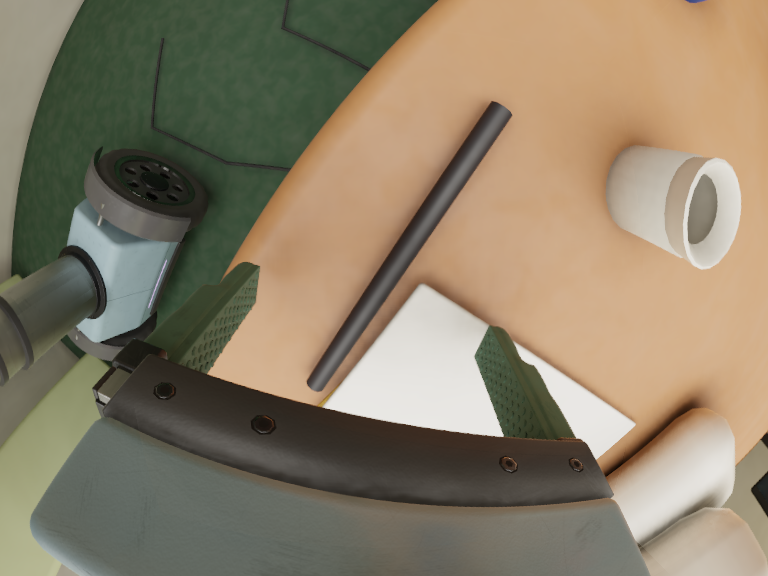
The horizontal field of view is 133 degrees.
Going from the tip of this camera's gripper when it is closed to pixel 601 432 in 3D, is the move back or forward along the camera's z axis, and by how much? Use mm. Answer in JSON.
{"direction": "forward", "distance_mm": 71}

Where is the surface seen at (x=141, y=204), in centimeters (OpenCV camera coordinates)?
(-52.2, -18.0, 56.2)

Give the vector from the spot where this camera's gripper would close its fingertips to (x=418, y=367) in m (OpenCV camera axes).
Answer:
(0.024, 0.033, 0.031)

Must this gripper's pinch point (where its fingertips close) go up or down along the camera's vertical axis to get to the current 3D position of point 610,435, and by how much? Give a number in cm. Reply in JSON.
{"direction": "down", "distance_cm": 12.0}

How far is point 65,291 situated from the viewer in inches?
18.24

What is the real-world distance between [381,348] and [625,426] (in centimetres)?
24.2

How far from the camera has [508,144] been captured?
14.0 centimetres

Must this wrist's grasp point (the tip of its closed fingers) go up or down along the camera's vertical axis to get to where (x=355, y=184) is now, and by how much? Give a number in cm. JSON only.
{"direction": "up", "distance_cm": 6.1}

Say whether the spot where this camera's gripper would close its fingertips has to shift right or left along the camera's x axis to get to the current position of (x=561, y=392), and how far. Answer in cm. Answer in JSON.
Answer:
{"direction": "right", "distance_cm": 12.7}

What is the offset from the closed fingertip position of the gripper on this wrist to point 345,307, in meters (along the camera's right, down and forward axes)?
(-0.016, -0.002, 0.024)

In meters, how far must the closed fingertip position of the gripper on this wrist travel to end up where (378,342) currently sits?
0.028

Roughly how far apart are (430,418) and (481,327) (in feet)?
0.240

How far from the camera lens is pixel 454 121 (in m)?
0.137

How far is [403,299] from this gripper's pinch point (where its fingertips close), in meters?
0.027

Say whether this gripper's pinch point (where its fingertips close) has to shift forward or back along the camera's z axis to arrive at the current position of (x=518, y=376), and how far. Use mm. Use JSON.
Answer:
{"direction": "back", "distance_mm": 34}

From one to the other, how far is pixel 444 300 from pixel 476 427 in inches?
4.11

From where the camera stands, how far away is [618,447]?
0.245 meters

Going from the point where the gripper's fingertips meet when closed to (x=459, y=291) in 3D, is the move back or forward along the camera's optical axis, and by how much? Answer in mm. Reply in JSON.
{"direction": "forward", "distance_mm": 20}

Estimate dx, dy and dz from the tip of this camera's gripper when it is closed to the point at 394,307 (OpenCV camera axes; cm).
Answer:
(1.0, -0.2, 2.4)

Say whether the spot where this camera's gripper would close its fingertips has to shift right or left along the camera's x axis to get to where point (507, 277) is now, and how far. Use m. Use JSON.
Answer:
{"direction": "right", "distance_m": 0.071}
